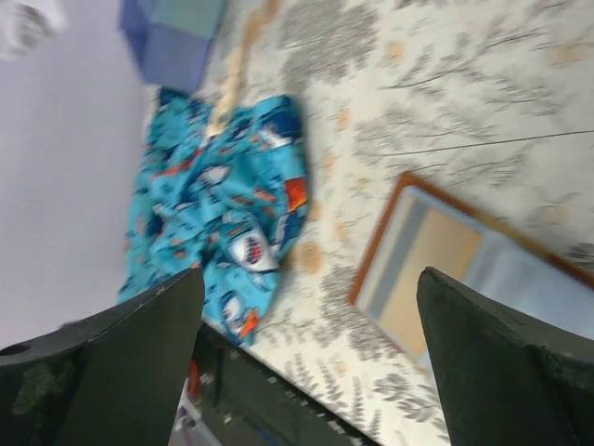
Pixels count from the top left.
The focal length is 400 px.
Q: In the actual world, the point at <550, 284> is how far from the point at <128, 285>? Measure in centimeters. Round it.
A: 58
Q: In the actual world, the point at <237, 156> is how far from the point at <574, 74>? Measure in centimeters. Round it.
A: 26
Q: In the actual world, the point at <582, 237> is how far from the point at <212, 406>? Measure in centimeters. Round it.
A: 44
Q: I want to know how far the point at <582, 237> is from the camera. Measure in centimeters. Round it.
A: 18
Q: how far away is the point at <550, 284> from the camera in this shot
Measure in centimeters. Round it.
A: 18
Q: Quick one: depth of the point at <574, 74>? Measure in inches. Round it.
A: 7
